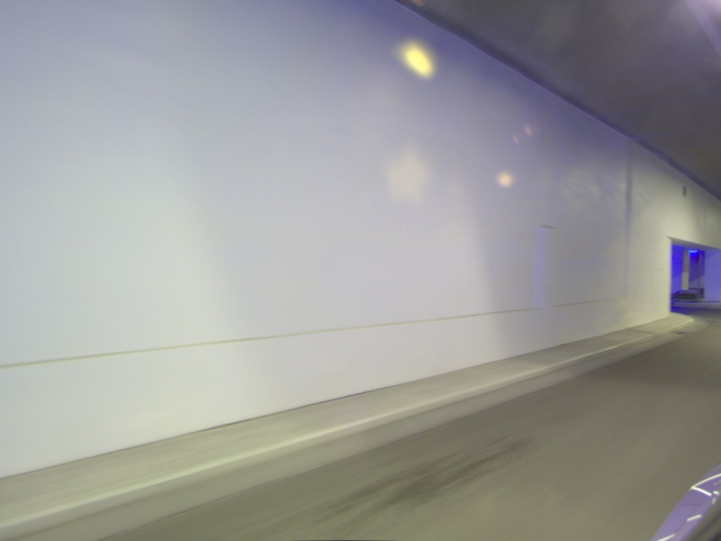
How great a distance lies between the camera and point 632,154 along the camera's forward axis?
34.5 ft

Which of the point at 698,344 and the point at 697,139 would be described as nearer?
the point at 698,344

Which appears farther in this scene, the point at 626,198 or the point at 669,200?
the point at 669,200

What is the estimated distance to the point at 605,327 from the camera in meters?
9.59

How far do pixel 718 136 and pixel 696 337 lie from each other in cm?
460

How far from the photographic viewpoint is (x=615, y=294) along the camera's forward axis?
1006cm

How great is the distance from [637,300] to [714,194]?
1016cm

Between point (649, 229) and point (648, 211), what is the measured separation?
1.46ft

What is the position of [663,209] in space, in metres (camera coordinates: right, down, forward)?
(8.43, -1.61, 12.42)

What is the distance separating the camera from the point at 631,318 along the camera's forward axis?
35.3 ft

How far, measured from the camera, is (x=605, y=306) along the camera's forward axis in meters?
9.59

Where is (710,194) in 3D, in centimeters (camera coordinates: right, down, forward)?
(1320, -272, 1696)

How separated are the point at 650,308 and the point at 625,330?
103 inches

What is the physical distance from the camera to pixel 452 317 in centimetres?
604

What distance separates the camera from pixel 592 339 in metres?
8.83

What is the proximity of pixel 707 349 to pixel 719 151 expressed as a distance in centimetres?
641

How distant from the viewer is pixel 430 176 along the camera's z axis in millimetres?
5648

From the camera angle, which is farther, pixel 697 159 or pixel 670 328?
pixel 697 159

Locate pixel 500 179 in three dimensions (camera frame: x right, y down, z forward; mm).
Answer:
(2149, -1309, 6713)

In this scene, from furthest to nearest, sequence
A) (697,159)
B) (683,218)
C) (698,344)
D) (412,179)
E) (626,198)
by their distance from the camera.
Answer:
(683,218)
(697,159)
(626,198)
(698,344)
(412,179)

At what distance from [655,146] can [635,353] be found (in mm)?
6238

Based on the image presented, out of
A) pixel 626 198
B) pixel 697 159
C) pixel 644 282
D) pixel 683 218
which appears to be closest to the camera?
pixel 626 198

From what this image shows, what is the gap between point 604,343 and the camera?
8583 millimetres
